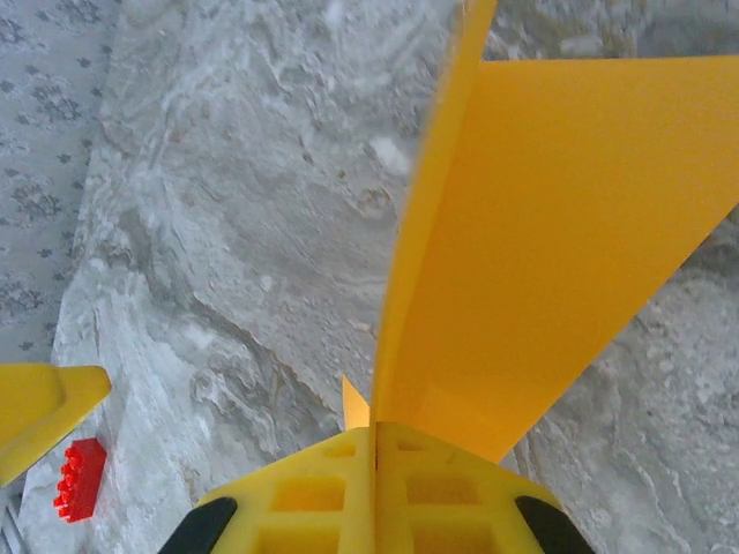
Pick the nearer of the point at [135, 113] and the folded orange-yellow paper plane located at [554, 231].
The folded orange-yellow paper plane located at [554, 231]

Estimate depth: the point at [125, 55]. Measure in millimetres. Roughly is fine.
About 476 mm

How much distance separates the camera from the point at [364, 88]? Measure in millimetres. Roughly is fine.
About 252 mm

Does the point at [127, 238] fall at a range of less than 1000 mm from the camera?
Yes

Tell me how far into the scene the point at [649, 83] sits, measured from the camera. Measure in millimetres. Roughly is fine.
About 144 mm

what depth is the point at [68, 229] at
Measure in millimetres. Roughly is fine.
About 537 mm

the depth at the point at [583, 247]? Measure in millimetres. Roughly is fine.
About 154 mm

